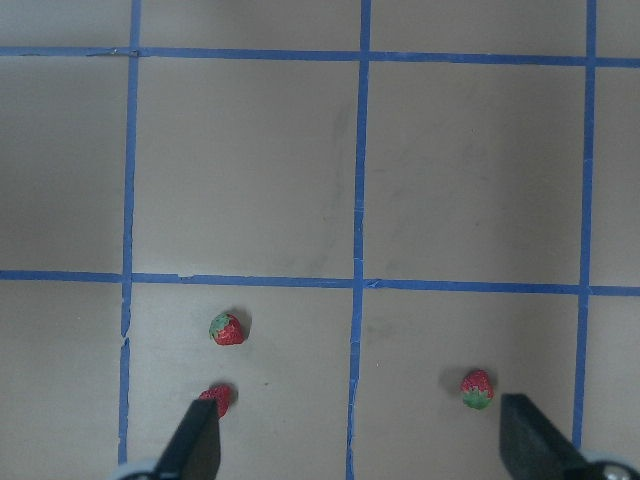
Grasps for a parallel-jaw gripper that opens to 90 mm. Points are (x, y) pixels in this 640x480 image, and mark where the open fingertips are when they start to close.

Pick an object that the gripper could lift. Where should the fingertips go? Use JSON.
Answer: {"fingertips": [[452, 405], [494, 367]]}

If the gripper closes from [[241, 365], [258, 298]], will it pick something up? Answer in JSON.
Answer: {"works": false, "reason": "slips"}

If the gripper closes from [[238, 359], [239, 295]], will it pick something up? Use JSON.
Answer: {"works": true}

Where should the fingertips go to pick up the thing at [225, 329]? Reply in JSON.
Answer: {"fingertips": [[210, 308], [250, 347]]}

